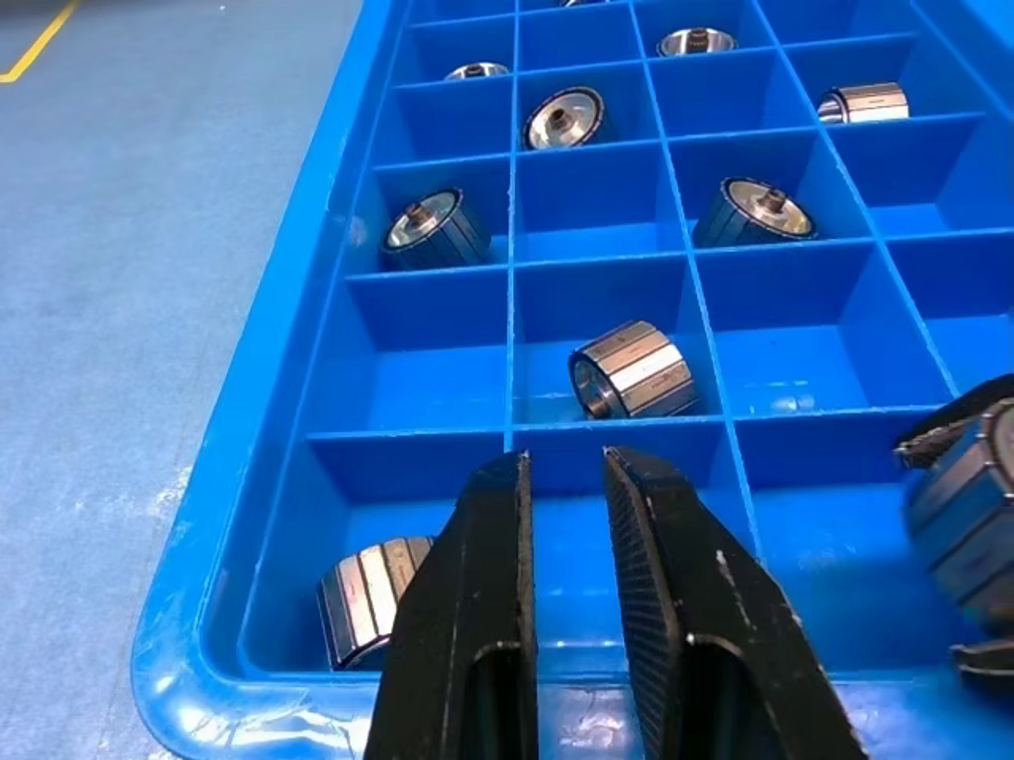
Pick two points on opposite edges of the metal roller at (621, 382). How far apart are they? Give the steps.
Actual size ~ 3.2 cm
Edge pixels: (581, 403), (680, 353)
Size in the image = sqrt((680 - 581)**2 + (403 - 353)**2) = 111 px
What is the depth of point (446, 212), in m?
0.205
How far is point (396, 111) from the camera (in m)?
0.240
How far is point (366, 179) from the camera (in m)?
0.208
